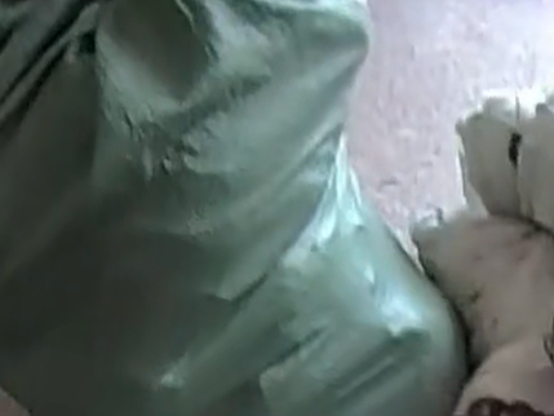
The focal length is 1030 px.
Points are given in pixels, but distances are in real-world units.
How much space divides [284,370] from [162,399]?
0.398 ft

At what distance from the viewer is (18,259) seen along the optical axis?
2.742 feet

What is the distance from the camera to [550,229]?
1.113 m

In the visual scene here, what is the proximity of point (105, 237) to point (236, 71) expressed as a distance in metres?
0.178

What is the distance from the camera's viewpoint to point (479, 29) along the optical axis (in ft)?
7.474

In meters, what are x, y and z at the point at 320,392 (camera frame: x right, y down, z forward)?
(0.041, 0.175, 0.984)

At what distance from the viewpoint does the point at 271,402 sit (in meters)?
0.957

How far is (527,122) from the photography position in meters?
1.085

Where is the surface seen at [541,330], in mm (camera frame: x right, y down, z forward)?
(261, 120, 1027)

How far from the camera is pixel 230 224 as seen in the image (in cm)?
88.2

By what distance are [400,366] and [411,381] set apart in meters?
0.018

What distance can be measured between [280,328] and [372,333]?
10.1cm

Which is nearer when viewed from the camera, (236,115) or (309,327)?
(236,115)

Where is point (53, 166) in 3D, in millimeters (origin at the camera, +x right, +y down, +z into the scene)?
(-187, -35, 862)

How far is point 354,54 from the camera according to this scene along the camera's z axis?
3.161ft

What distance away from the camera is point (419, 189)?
1.670 m

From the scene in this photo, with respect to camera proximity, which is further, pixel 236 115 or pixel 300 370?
pixel 300 370

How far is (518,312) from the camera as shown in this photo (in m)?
1.065

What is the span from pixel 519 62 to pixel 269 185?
47.85 inches

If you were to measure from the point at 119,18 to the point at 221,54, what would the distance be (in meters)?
0.106
